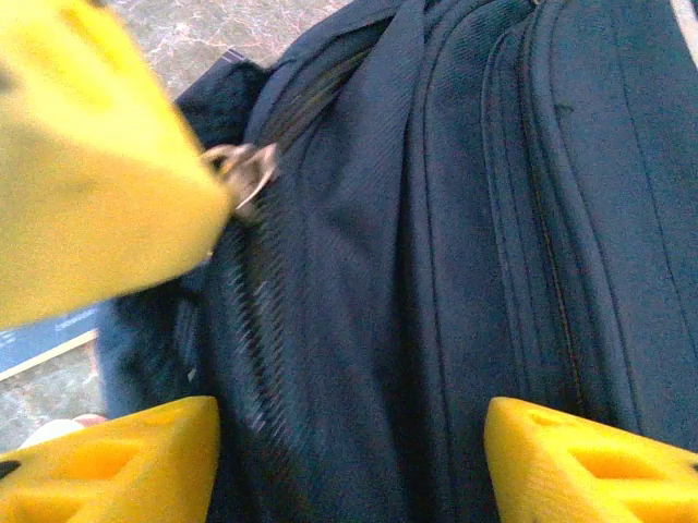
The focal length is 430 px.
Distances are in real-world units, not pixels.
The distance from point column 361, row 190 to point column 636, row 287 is 6.7 cm.
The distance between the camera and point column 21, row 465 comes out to 6.3 cm.
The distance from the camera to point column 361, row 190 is 9.3 cm.
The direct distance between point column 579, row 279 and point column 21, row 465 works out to 11.1 cm.
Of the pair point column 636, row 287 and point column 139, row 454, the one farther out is point column 636, row 287.
